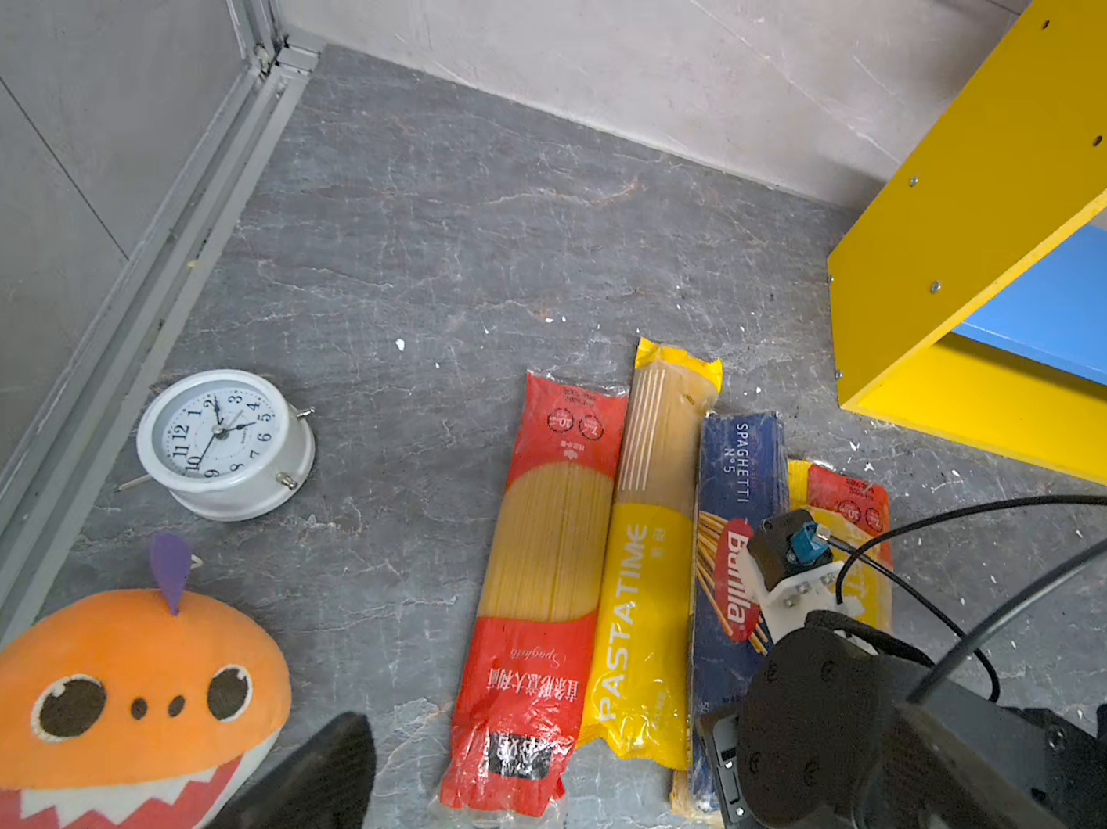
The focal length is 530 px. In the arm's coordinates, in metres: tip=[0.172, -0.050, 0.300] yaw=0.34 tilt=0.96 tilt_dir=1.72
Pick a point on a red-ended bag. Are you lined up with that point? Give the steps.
Red-ended bag: at (519, 705)
Where the gripper would land if it went straight down: (511, 737)
Gap right in the picture ~ 0.003 m
Gap up in the picture ~ 0.016 m
Picture right, in the arm's axes = (cos(yaw), sin(yaw)) = (cos(0.34), sin(0.34)) = (0.943, 0.333)
Picture up, in the arm's axes = (-sin(yaw), cos(yaw)) = (-0.333, 0.943)
Move = gap right * picture right + gap up * picture up = 0.003 * (0.943, 0.333) + 0.016 * (-0.333, 0.943) = (-0.002, 0.016) m
Target = tip + move = (0.172, -0.050) + (-0.002, 0.016) = (0.170, -0.034) m
Distance to move = sqrt((-0.002)**2 + 0.016**2) = 0.016 m
Lined up (within 0.02 m)? 0.016 < 0.02, so yes
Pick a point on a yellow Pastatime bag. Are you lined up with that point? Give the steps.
Yellow Pastatime bag: at (640, 666)
Where the gripper would land if it went straight down: (511, 737)
Gap right in the picture ~ 0.084 m
Gap up in the picture ~ 0.040 m
Picture right, in the arm's axes = (cos(yaw), sin(yaw)) = (cos(0.34), sin(0.34)) = (0.943, 0.333)
Picture up, in the arm's axes = (-sin(yaw), cos(yaw)) = (-0.333, 0.943)
Move = gap right * picture right + gap up * picture up = 0.084 * (0.943, 0.333) + 0.040 * (-0.333, 0.943) = (0.066, 0.066) m
Target = tip + move = (0.172, -0.050) + (0.066, 0.066) = (0.238, 0.016) m
Distance to move = sqrt(0.066**2 + 0.066**2) = 0.093 m
Lined up (within 0.02 m)? 0.093 >= 0.02, so no
